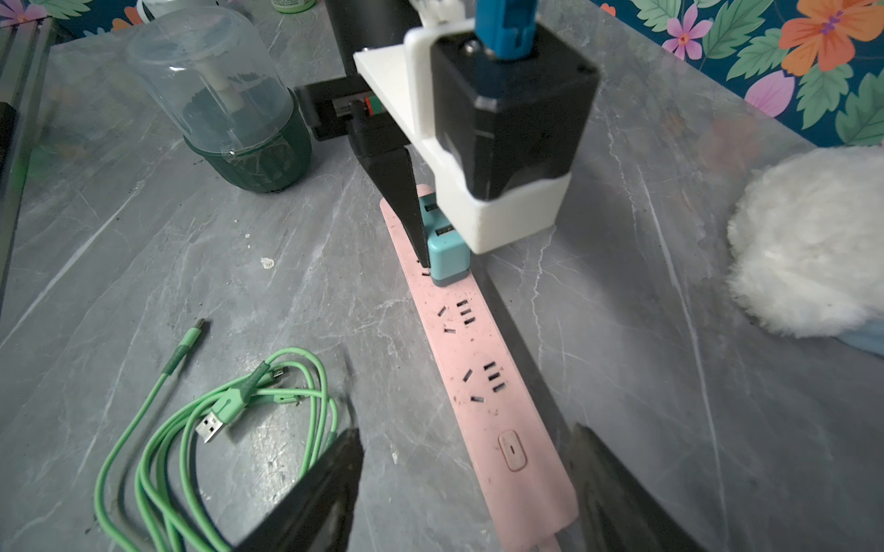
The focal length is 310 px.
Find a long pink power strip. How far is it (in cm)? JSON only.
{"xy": [517, 464], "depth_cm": 16.1}
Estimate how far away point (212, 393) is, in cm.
20.1
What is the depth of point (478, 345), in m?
0.19
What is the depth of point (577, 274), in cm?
24.9
